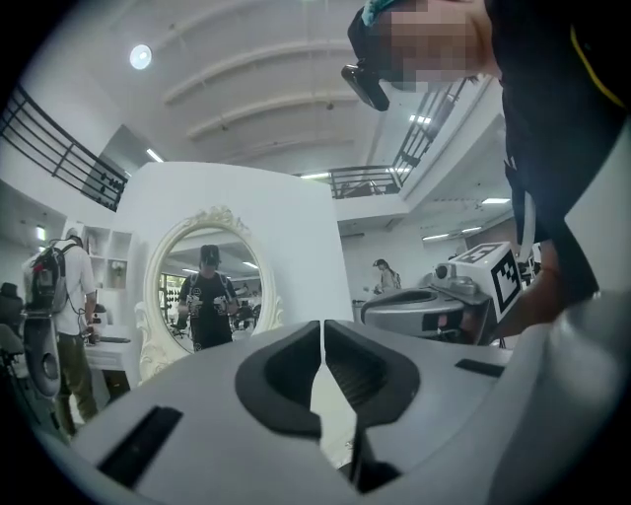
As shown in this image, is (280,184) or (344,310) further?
(280,184)

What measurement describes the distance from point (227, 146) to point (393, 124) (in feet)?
17.17

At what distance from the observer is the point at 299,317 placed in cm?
91.8

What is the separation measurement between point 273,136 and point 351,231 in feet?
13.09

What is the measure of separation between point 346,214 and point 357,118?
332.6 centimetres

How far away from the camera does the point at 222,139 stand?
3.75 m

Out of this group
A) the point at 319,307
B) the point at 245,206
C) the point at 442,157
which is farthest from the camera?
the point at 442,157

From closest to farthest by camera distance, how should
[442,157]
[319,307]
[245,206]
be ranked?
[319,307] < [245,206] < [442,157]

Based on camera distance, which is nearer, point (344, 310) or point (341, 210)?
point (344, 310)

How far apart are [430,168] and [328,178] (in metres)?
2.55

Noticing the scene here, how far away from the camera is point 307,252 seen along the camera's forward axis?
107.5cm

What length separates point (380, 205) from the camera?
3.36 m

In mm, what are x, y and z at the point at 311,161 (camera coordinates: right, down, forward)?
(-218, -3293, 5000)

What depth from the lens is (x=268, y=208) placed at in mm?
1198

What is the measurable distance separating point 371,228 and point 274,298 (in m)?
3.98

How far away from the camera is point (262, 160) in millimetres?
4785

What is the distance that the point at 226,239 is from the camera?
2.393 ft

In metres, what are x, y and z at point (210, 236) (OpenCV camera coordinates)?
(-0.581, -0.078, 0.710)

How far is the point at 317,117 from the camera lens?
364.7cm

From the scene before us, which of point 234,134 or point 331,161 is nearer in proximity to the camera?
point 234,134

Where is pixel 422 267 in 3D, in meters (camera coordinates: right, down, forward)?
(3.199, 0.526, 3.955)

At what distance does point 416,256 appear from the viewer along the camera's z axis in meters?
4.07

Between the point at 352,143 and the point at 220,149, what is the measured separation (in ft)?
15.25
